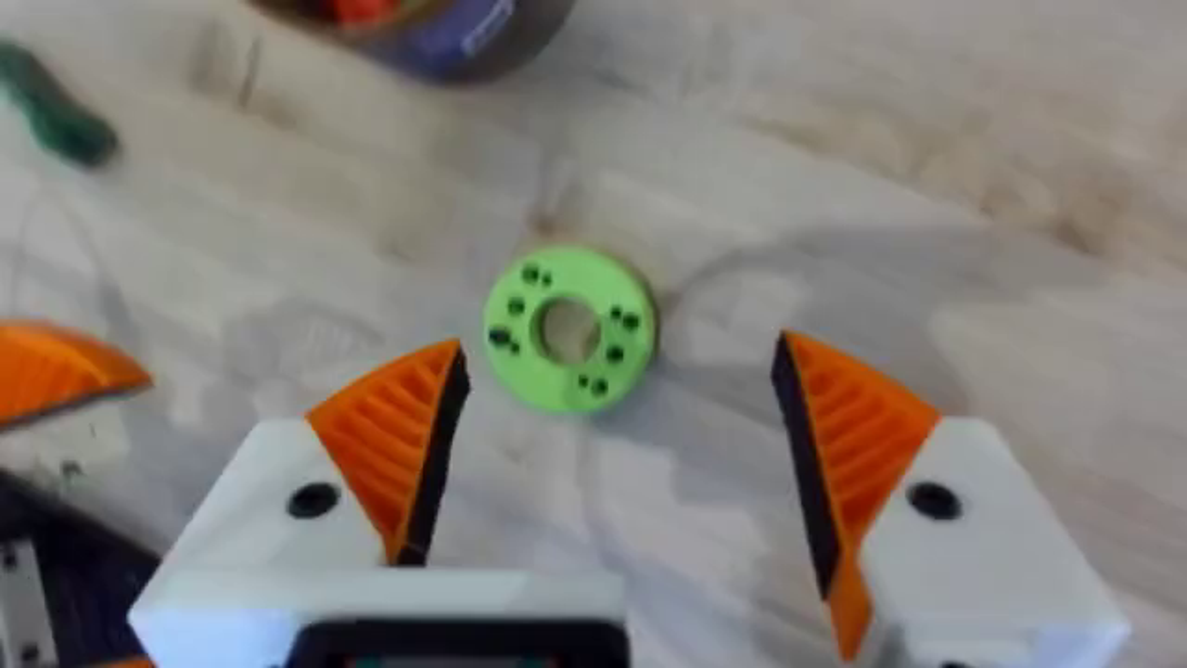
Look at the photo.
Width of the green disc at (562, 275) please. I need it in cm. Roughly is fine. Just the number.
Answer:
9
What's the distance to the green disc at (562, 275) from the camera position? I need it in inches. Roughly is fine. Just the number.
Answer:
14
